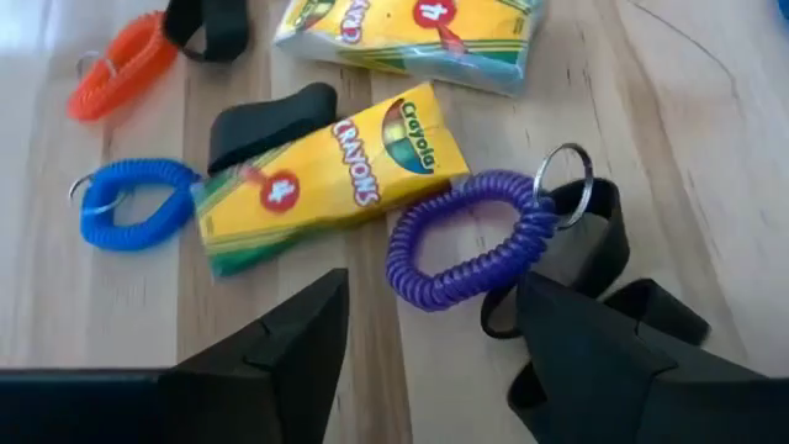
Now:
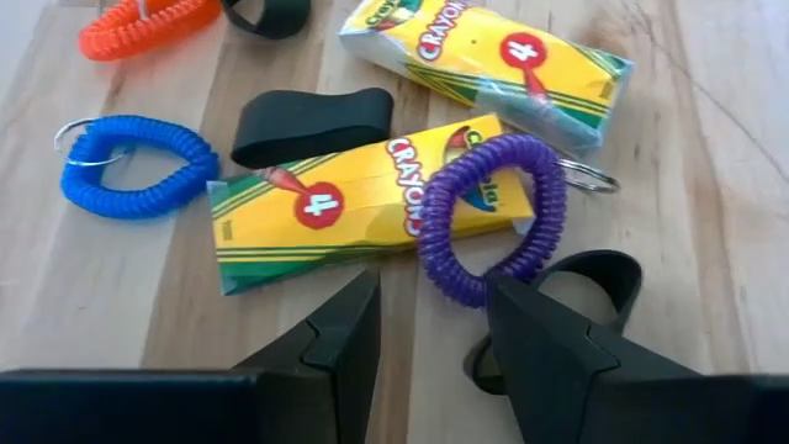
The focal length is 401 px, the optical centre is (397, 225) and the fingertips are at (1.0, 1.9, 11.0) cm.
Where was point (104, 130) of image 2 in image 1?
[105, 177]
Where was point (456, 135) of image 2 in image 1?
[392, 108]
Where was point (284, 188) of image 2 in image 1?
[250, 181]
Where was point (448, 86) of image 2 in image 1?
[378, 62]
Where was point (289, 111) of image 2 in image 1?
[245, 122]
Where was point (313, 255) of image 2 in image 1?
[284, 235]
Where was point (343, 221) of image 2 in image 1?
[301, 202]
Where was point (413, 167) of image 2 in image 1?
[356, 144]
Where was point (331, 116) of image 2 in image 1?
[280, 117]
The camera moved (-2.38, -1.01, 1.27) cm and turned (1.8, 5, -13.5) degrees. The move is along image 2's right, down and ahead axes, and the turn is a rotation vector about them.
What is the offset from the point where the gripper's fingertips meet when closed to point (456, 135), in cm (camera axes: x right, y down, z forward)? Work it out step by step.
Same point in image 1: (392, 108)
Lens distortion: small
Without the rotation = (392, 108) rotated by (-1.8, -5, 13.5) degrees = (383, 119)
Disparity in x = 383 - 456 = -73 px
Pixels from centre = 383 - 397 = -14 px
Depth = (focal length × move right - pixels from centre × move ahead) / disparity = (401 × (-2.38) - (-14) × 1.27) / (-73) = (-954.38 - (-17.78)) / (-73) = -936.6 / (-73) = 12.8 cm
Right of the camera = (x - centre x) × depth / focal length = (456 - 397) × 12.8 / 401 = 1.9 cm
Down from the camera = (y - centre y) × depth / focal length = (135 - 225) × 12.8 / 401 = -2.9 cm
From the fingertips = (right, down, depth) - fingertips = (1.9, -2.9, 12.8) - (1.0, 1.9, 11.0) = (0.9, -4.8, 1.8) cm
Is that point where the fingertips would close? no
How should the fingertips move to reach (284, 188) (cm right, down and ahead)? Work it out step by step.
Same point in image 1: (250, 181)
Lens distortion: small
Without the rotation = (250, 181) rotated by (-1.8, -5, 13.5) degrees = (224, 154)
Disparity in x = 224 - 284 = -60 px
Pixels from centre = 224 - 397 = -173 px
Depth = (focal length × move right - pixels from centre × move ahead) / disparity = (401 × (-2.38) - (-173) × 1.27) / (-60) = (-954.38 - (-219.71)) / (-60) = -734.67 / (-60) = 12.2 cm
Right of the camera = (x - centre x) × depth / focal length = (284 - 397) × 12.2 / 401 = -3.4 cm
Down from the camera = (y - centre y) × depth / focal length = (188 - 225) × 12.2 / 401 = -1.1 cm
From the fingertips = (right, down, depth) - fingertips = (-3.4, -1.1, 12.2) - (1.0, 1.9, 11.0) = (-4.4, -3.0, 1.2) cm
Is that point where the fingertips would close? no
